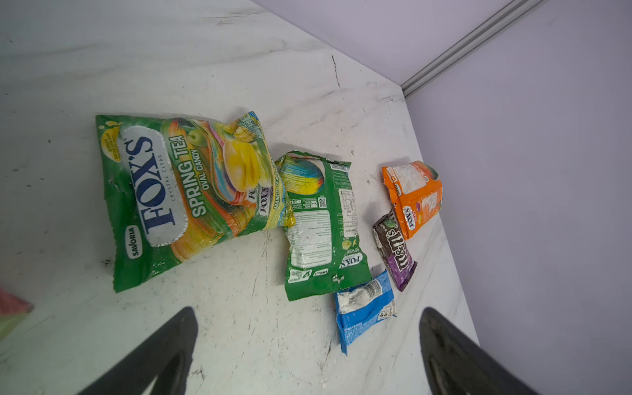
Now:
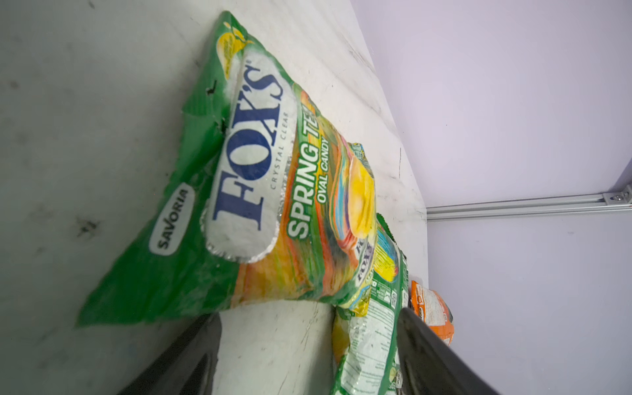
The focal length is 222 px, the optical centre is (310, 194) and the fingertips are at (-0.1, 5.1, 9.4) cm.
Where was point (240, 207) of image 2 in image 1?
[159, 220]
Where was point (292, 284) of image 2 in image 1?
[206, 238]
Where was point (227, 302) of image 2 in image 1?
[178, 261]
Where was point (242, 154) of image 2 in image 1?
[146, 195]
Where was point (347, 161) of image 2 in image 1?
[219, 149]
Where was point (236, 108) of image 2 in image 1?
[131, 173]
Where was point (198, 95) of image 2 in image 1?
[107, 187]
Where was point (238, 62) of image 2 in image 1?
[120, 142]
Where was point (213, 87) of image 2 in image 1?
[111, 176]
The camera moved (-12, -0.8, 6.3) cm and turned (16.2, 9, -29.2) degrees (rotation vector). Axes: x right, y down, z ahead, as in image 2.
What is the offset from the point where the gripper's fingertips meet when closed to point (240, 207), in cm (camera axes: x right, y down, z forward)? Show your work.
In image 1: (159, 220)
Lens distortion: small
Without the rotation = (159, 220) rotated by (-16.2, -9, 29.2) degrees = (89, 190)
Parallax in x = 89 - 240 = -151 px
Pixels from centre = 89 - 310 = -221 px
Depth = (focal length × move right - pixels from centre × move ahead) / parallax = (222 × (-12) - (-221) × 6.3) / (-151) = (-2664 - (-1392.3)) / (-151) = -1271.7 / (-151) = 8.4 cm
Right of the camera = (x - centre x) × depth / focal length = (240 - 310) × 8.4 / 222 = -2.6 cm
Down from the camera = (y - centre y) × depth / focal length = (207 - 194) × 8.4 / 222 = 0.5 cm
From the fingertips = (right, down, depth) - fingertips = (-2.6, 0.5, 8.4) - (-0.1, 5.1, 9.4) = (-2.5, -4.6, -1.0) cm
Would the fingertips close on that exact spot? no
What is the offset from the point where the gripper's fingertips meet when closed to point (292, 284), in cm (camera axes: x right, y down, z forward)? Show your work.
In image 1: (206, 238)
Lens distortion: small
Without the rotation = (206, 238) rotated by (-16.2, -9, 29.2) degrees = (125, 235)
Parallax in x = 125 - 292 = -167 px
Pixels from centre = 125 - 310 = -185 px
Depth = (focal length × move right - pixels from centre × move ahead) / parallax = (222 × (-12) - (-185) × 6.3) / (-167) = (-2664 - (-1165.5)) / (-167) = -1498.5 / (-167) = 9.0 cm
Right of the camera ≈ -0.7 cm
Down from the camera ≈ 3.4 cm
From the fingertips = (right, down, depth) - fingertips = (-0.7, 3.4, 9.0) - (-0.1, 5.1, 9.4) = (-0.6, -1.7, -0.4) cm
Would the fingertips close on that exact spot? maybe
